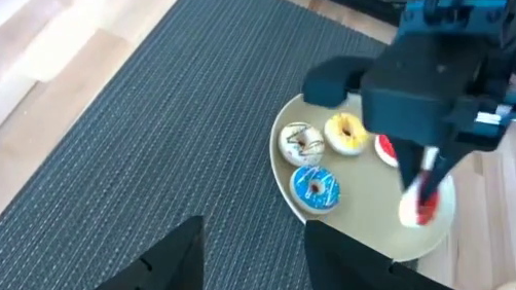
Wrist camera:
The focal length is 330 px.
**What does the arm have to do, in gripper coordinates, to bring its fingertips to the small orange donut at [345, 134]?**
Right: 4.7 inches, then down: 1.1 inches, then forward: 10.6 inches.

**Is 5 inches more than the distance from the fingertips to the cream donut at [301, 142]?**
No.

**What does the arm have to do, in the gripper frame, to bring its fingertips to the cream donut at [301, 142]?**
Right: 2.5 inches, then down: 1.2 inches, then forward: 9.3 inches.

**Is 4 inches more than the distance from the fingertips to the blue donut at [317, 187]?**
No.

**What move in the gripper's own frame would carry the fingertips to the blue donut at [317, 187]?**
Right: 2.9 inches, then down: 2.6 inches, then forward: 7.9 inches.

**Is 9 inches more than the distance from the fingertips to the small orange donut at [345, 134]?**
No.

